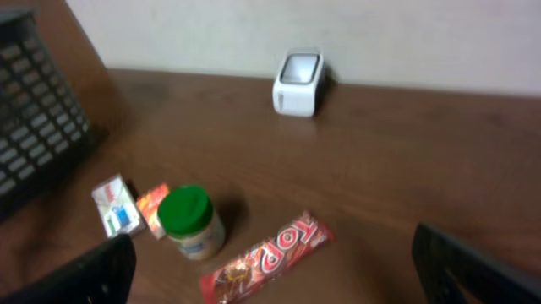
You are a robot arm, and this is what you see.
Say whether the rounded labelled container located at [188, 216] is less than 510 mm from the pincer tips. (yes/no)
yes
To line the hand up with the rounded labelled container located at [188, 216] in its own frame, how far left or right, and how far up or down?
left by 93 mm; down by 130 mm
